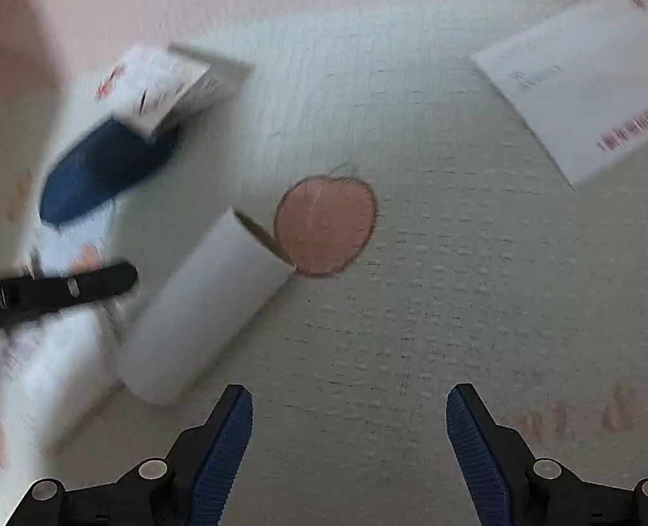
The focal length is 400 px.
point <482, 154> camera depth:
18.9cm.
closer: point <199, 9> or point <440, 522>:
Point <440, 522>.
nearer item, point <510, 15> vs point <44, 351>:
Point <510, 15>.
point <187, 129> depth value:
27.2cm.
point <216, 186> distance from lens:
24.7cm.
